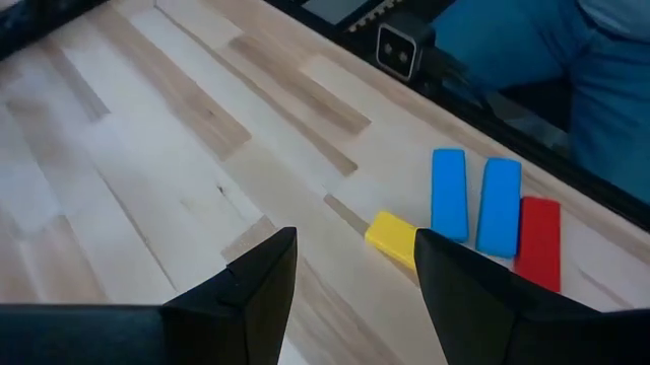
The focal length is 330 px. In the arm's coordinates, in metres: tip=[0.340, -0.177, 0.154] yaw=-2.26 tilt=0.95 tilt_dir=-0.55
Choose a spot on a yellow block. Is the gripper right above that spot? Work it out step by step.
Yellow block: at (391, 236)
Spot straight below the gripper: (385, 325)
Offset right in the picture ~ 0.011 m
Offset up in the picture ~ 0.056 m
Picture right, in the arm's axes = (cos(yaw), sin(yaw)) = (cos(-2.26), sin(-2.26)) = (-0.636, -0.772)
Picture up, in the arm's axes = (-sin(yaw), cos(yaw)) = (0.772, -0.636)
Move = offset right * picture right + offset up * picture up = 0.011 * (-0.636, -0.772) + 0.056 * (0.772, -0.636) = (0.036, -0.044) m
New position = tip + move = (0.340, -0.177) + (0.036, -0.044) = (0.376, -0.221) m
Distance to move = sqrt(0.036**2 + (-0.044)**2) = 0.057 m
Lined up (within 0.02 m)? 0.057 >= 0.02, so no
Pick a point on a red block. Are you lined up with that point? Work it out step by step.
Red block: at (539, 241)
Spot straight below the gripper: (385, 325)
Offset right in the picture ~ 0.110 m
Offset up in the picture ~ 0.046 m
Picture right, in the arm's axes = (cos(yaw), sin(yaw)) = (cos(-2.26), sin(-2.26)) = (-0.636, -0.772)
Picture up, in the arm's axes = (-sin(yaw), cos(yaw)) = (0.772, -0.636)
Move = offset right * picture right + offset up * picture up = 0.110 * (-0.636, -0.772) + 0.046 * (0.772, -0.636) = (-0.034, -0.114) m
New position = tip + move = (0.340, -0.177) + (-0.034, -0.114) = (0.306, -0.291) m
Distance to move = sqrt((-0.034)**2 + (-0.114)**2) = 0.119 m
Lined up (within 0.02 m)? 0.119 >= 0.02, so no
